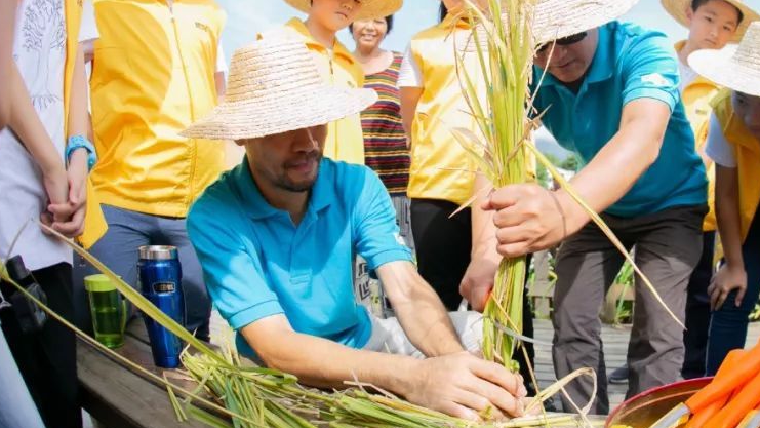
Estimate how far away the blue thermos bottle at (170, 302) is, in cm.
159.4
